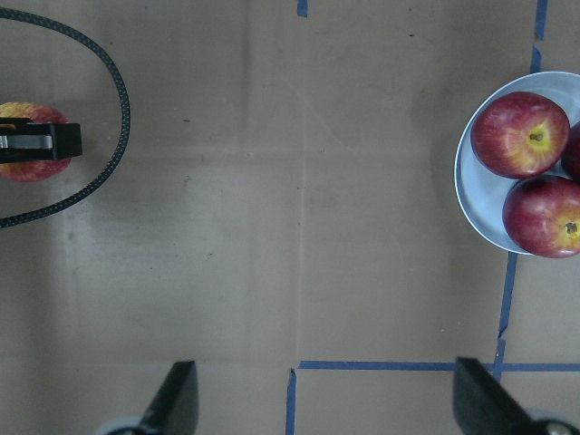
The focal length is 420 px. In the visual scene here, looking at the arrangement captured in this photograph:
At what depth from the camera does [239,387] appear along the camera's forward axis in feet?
1.59

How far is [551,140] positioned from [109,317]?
1.554ft

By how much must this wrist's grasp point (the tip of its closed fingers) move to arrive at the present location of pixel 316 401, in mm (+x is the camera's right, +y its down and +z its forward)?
(18, 154, 328)

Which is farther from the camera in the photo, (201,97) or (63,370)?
(63,370)

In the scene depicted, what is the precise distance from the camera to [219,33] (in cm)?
41.0

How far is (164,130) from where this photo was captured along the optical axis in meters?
0.43

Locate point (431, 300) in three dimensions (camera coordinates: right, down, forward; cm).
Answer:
(15.6, 9.0, 46.7)

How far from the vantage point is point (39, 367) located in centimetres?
47.4

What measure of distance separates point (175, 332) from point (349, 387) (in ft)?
0.69

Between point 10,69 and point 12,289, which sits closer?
point 10,69

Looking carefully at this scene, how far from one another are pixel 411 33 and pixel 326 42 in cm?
8.4

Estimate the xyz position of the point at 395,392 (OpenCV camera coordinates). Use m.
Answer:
(0.121, 0.202, 0.489)

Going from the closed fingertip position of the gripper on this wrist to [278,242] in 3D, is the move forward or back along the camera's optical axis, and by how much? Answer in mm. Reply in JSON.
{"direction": "forward", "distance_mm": 291}

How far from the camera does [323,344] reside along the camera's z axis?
0.47 meters

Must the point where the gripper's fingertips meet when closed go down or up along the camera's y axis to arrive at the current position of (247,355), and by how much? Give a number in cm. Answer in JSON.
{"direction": "down", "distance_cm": 9.7}

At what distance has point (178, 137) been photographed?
16.88 inches

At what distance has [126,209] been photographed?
0.44 metres

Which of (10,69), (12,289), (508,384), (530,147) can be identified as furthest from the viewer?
(508,384)

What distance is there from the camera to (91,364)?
1.556 ft

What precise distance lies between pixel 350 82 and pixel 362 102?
23 mm

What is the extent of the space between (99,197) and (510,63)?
441mm

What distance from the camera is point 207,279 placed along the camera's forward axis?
458 mm

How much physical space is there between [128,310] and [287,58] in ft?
1.04

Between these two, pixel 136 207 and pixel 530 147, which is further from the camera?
pixel 136 207

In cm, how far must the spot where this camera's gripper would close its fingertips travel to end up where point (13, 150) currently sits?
30.1

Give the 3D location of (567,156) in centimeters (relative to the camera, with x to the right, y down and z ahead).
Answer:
(26.8, -6.1, 40.6)

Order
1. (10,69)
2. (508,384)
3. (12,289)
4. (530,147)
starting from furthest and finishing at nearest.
(508,384)
(12,289)
(10,69)
(530,147)
